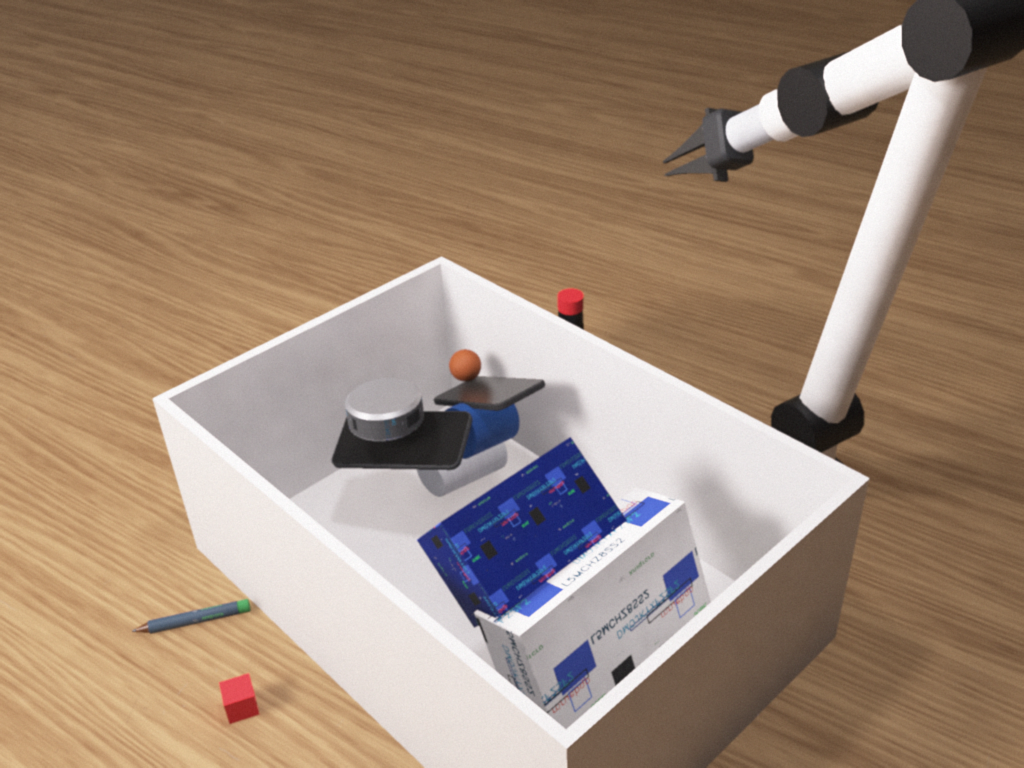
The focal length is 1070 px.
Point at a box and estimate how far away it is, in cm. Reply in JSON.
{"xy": [522, 532], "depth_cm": 96.3}
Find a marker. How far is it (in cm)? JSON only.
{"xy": [195, 617], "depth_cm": 115.5}
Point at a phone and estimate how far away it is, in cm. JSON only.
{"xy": [490, 392], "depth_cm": 123.1}
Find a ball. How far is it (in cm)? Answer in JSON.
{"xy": [465, 365], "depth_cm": 129.1}
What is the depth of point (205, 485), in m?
1.125
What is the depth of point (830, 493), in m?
1.014
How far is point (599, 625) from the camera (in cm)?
96.4
